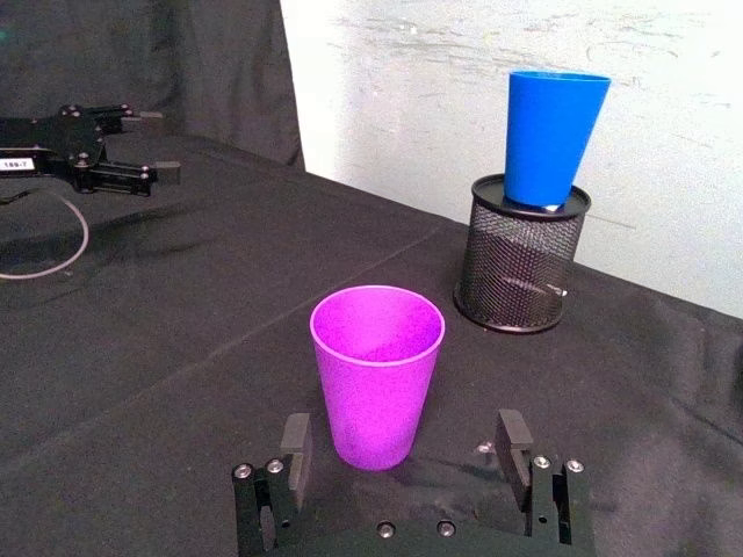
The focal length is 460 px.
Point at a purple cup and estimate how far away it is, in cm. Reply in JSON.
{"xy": [379, 371], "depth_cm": 18.8}
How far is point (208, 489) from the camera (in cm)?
22.6
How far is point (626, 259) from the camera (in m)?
0.667
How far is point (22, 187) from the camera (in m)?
0.606
